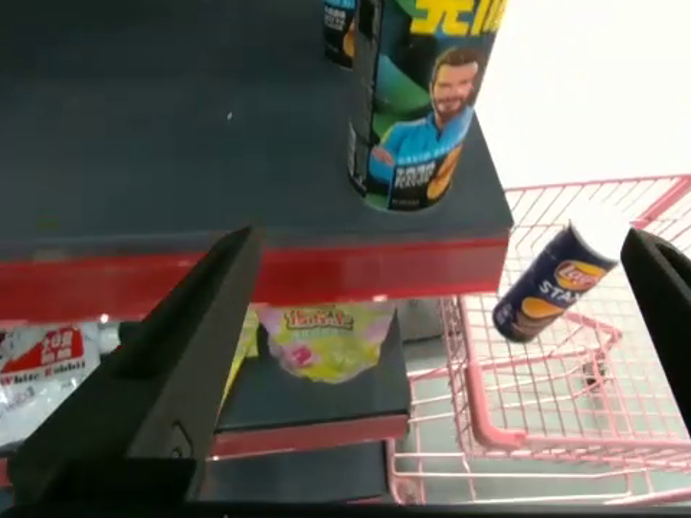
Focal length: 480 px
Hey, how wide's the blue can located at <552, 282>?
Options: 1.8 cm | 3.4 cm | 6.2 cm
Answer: 6.2 cm
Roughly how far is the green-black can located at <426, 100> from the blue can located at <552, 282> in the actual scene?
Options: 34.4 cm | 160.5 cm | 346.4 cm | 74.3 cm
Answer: 34.4 cm
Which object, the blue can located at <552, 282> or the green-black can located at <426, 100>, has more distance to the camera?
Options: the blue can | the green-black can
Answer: the blue can
